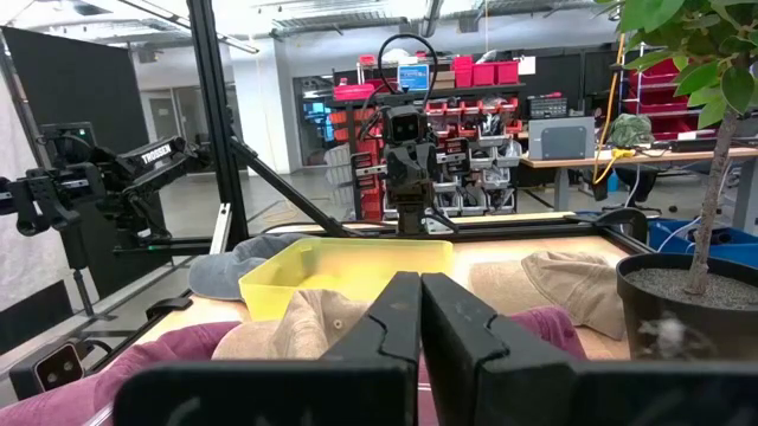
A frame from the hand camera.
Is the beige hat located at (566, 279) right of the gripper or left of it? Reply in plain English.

Relative to the end effector, the beige hat located at (566, 279) falls on the right.

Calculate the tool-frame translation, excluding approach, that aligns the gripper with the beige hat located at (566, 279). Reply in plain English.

To center the beige hat located at (566, 279) on the tool axis, the gripper moves 0.219m to the right and 0.186m down.

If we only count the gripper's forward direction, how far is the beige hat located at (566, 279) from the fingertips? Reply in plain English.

Depth-wise, along the approach, the beige hat located at (566, 279) lies in front of the fingers by 0.319m.

